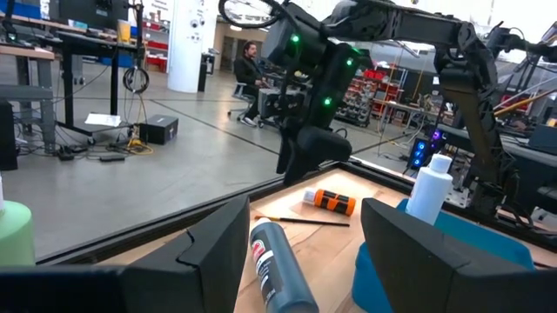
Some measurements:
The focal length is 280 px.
Question: What depth does the camera see the spot at pixel (x=121, y=111) at?
1. 5.5 m 2. 3.6 m 3. 2.3 m
Answer: 2

Question: What depth does the camera see the spot at pixel (x=251, y=160) at?
1. 3.2 m 2. 4.8 m
Answer: 1

Question: What depth does the camera see the spot at pixel (x=304, y=219) at?
1. 0.5 m 2. 2.3 m 3. 1.4 m 4. 0.8 m
Answer: 1

Question: What depth does the camera see the spot at pixel (x=128, y=25) at?
1. 1.4 m 2. 5.3 m 3. 2.7 m
Answer: 3

Question: What depth does the camera see the spot at pixel (x=63, y=140) at?
1. 0.6 m 2. 2.7 m 3. 1.2 m
Answer: 2

Question: Determine the distance from the spot at pixel (x=63, y=140) to the spot at pixel (x=121, y=111).
1. 1.0 m 2. 0.6 m
Answer: 1

Question: I want the one farther from the camera, the spot at pixel (x=386, y=268) or the spot at pixel (x=199, y=260).
1. the spot at pixel (x=199, y=260) 2. the spot at pixel (x=386, y=268)
Answer: 2

Question: Find the real distance, not the image one, between the spot at pixel (x=386, y=268) and the spot at pixel (x=128, y=25).
1. 3.3 m 2. 5.1 m
Answer: 1

